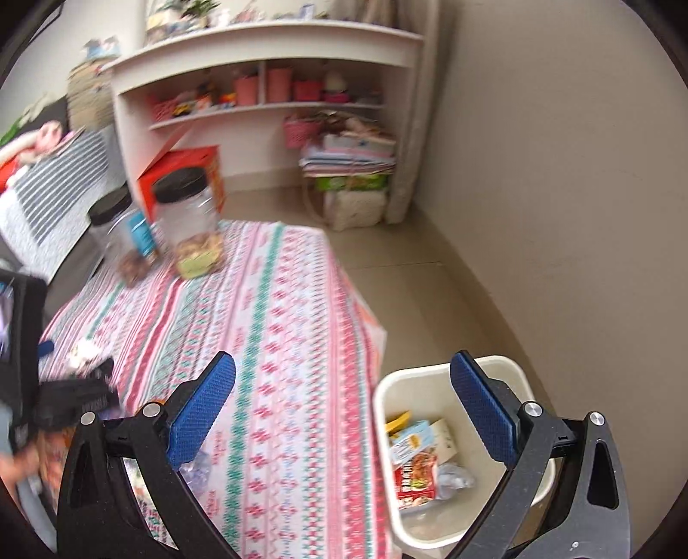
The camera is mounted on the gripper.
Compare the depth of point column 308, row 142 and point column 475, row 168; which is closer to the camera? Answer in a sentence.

Comparing point column 308, row 142 and point column 475, row 168, the smaller distance from the camera belongs to point column 475, row 168.

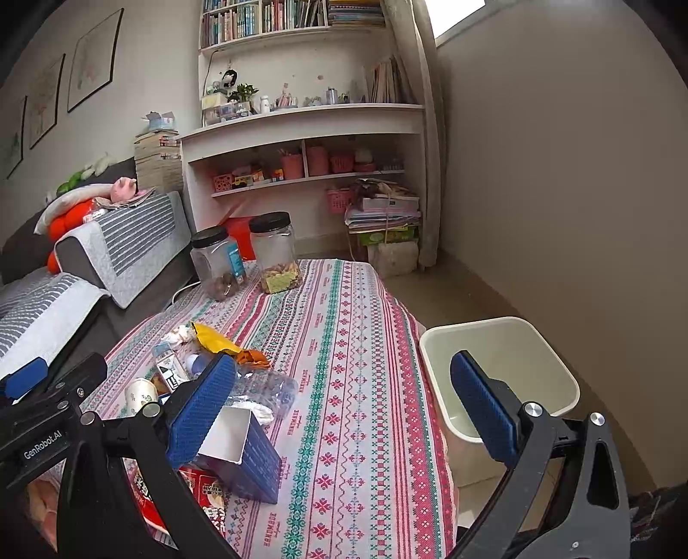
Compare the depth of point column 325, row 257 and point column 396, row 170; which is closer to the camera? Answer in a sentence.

Comparing point column 325, row 257 and point column 396, row 170, the smaller distance from the camera belongs to point column 396, row 170.

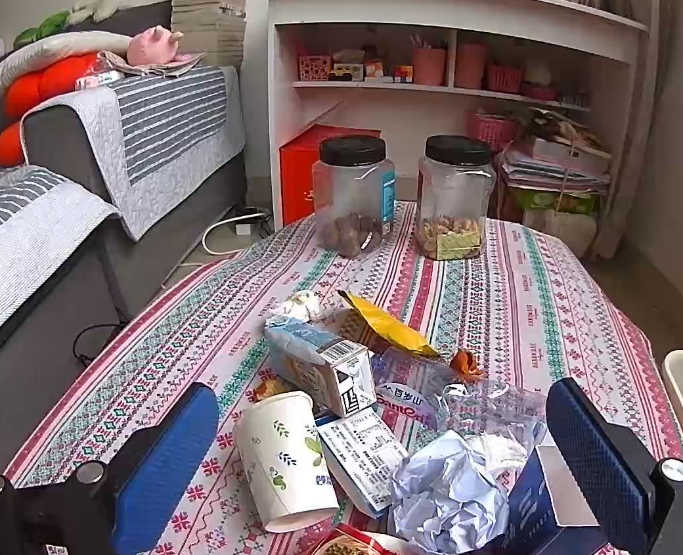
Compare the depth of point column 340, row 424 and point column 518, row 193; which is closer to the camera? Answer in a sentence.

Comparing point column 340, row 424 and point column 518, row 193, the smaller distance from the camera belongs to point column 340, row 424.

